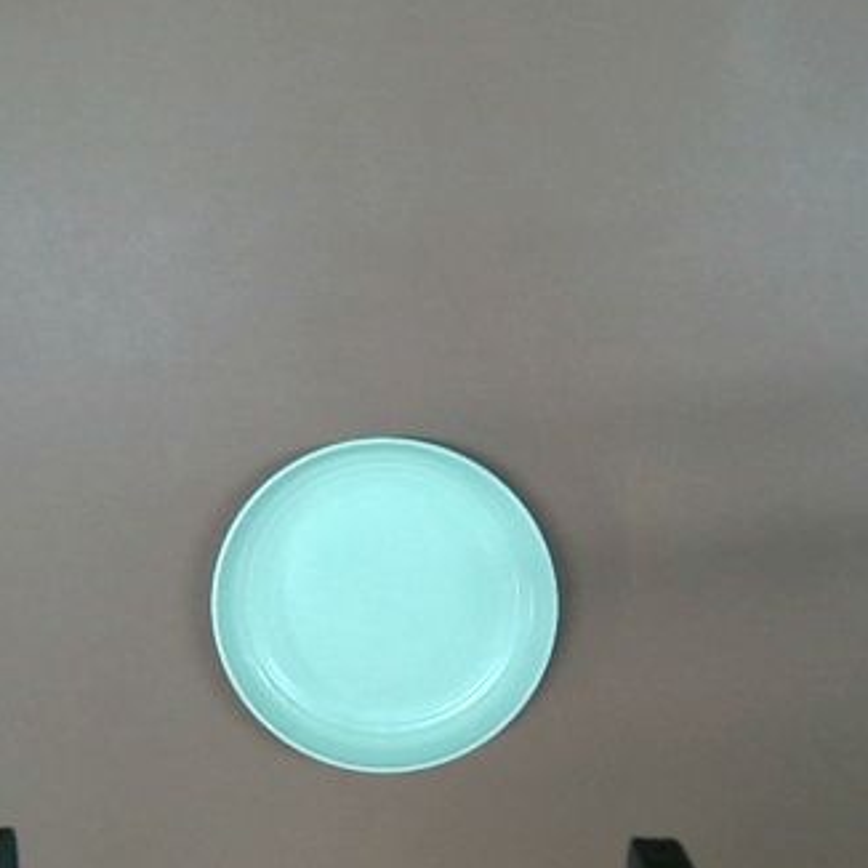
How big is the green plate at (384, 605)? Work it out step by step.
True span ≈ 19.9 cm
Edge pixels: (211, 605), (557, 605)
Apparent span = 557 − 211 = 346 px
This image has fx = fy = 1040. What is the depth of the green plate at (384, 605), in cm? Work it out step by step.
Depth = focal length × true span / apparent span = 1040 × 19.9 / 346 = 59.8 cm
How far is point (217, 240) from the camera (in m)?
0.583
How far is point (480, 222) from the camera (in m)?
0.582
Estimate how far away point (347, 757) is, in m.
0.612
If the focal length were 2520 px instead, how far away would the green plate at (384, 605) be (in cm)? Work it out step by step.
Depth = focal length × true span / apparent span = 2520 × 19.9 / 346 = 144.9 cm
